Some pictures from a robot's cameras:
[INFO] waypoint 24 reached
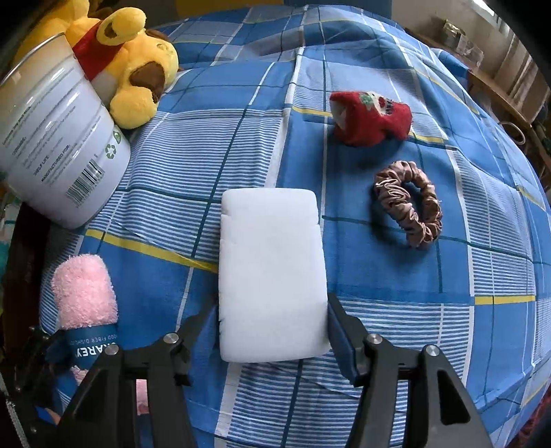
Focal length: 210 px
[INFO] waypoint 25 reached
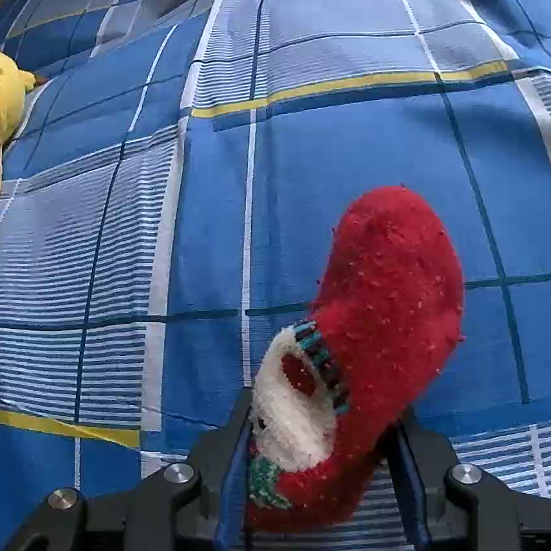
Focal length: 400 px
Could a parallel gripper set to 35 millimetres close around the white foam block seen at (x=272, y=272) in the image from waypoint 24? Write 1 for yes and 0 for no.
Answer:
0
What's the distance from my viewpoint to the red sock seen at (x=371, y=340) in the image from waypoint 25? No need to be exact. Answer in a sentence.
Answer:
The depth of the red sock seen at (x=371, y=340) in the image from waypoint 25 is 93 millimetres.
